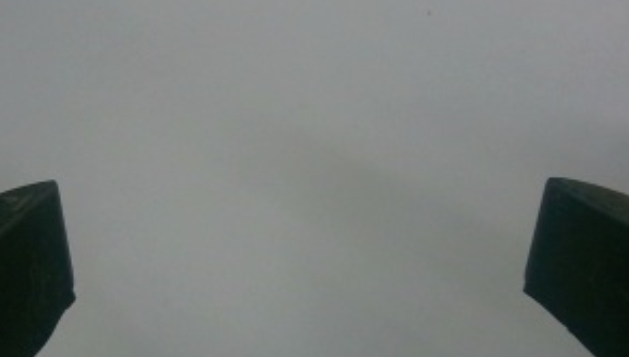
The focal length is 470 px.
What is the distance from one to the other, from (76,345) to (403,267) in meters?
0.153

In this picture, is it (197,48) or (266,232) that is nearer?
(266,232)

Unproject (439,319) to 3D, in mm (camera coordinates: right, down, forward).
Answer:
(48, 55, 185)

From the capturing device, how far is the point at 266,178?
0.231 m

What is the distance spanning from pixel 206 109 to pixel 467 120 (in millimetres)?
135

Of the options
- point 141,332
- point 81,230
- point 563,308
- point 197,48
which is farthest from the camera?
point 197,48

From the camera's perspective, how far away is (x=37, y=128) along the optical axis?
0.278m

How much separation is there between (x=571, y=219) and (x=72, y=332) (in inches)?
8.35

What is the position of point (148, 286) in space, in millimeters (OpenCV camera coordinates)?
(-79, 51, 214)

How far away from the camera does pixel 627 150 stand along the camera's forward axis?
0.673 feet

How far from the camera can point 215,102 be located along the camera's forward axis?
26.2 cm

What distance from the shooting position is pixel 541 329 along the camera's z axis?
177mm

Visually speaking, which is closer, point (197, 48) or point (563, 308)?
point (563, 308)

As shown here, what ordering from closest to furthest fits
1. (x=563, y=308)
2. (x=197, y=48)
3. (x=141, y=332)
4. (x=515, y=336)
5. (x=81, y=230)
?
(x=563, y=308) < (x=515, y=336) < (x=141, y=332) < (x=81, y=230) < (x=197, y=48)

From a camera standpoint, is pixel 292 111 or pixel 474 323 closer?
pixel 474 323

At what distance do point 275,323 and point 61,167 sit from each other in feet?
0.525

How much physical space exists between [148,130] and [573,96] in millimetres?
212

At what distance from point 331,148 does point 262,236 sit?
5.5 centimetres

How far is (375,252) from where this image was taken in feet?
0.667

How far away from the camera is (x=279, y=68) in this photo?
264 mm

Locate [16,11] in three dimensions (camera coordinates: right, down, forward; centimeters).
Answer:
(-22.8, -12.8, 34.3)

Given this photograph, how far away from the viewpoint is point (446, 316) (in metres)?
0.185

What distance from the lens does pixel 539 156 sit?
0.211m
